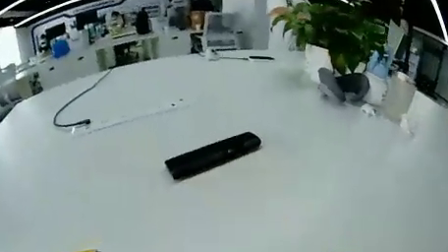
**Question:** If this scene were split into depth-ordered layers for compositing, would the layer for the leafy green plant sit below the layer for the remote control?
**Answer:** Yes

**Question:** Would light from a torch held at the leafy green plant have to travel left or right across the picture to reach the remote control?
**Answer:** Left

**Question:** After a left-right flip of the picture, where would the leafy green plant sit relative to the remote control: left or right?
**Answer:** Left

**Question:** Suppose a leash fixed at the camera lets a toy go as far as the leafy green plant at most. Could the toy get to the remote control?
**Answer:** Yes

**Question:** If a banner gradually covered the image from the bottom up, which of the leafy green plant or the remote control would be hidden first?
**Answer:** The remote control

